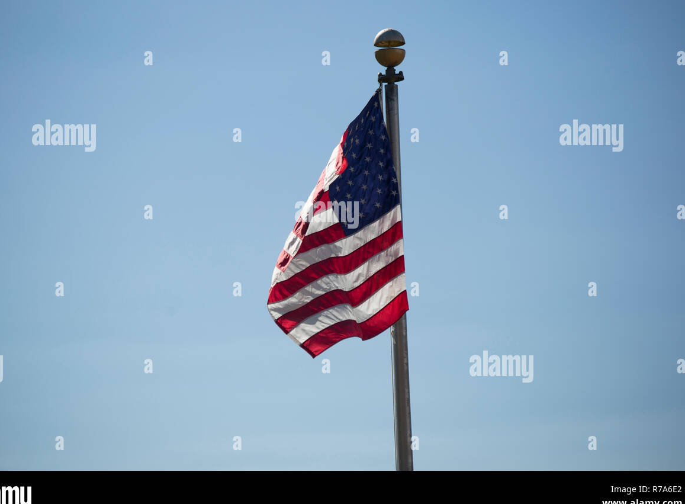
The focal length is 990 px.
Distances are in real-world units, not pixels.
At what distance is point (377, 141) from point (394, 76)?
3.75ft

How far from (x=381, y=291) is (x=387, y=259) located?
57cm

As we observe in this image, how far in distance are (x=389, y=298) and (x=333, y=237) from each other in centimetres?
142

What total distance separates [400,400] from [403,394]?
0.37 ft

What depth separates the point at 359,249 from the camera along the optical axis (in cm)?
1680

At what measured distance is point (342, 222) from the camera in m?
16.8

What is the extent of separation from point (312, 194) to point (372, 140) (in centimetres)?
141

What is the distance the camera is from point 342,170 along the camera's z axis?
17.1 metres

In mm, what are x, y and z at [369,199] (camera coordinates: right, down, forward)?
(453, -897, 16859)

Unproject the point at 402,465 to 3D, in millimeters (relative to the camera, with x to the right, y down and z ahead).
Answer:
(944, 3332, 15541)

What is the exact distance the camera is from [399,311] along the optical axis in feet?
53.6

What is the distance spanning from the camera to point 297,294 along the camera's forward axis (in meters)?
16.8

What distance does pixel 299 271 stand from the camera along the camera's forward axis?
1684 centimetres

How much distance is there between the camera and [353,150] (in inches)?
675

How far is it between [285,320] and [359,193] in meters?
2.51

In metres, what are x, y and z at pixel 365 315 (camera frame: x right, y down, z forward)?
(0.38, 1.06, 16.54)

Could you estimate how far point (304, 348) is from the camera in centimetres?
1667

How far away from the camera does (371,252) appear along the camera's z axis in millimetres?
16808
